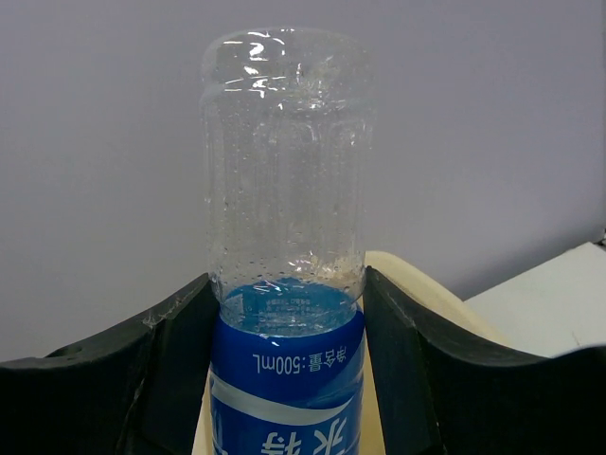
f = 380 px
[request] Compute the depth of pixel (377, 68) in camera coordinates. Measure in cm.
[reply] 42 cm
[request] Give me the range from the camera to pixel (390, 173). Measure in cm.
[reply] 48 cm
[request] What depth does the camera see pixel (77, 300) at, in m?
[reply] 0.49 m
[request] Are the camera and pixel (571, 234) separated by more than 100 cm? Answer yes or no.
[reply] no
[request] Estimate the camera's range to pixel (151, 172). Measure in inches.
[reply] 17 in
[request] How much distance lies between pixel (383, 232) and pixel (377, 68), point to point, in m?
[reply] 0.22 m
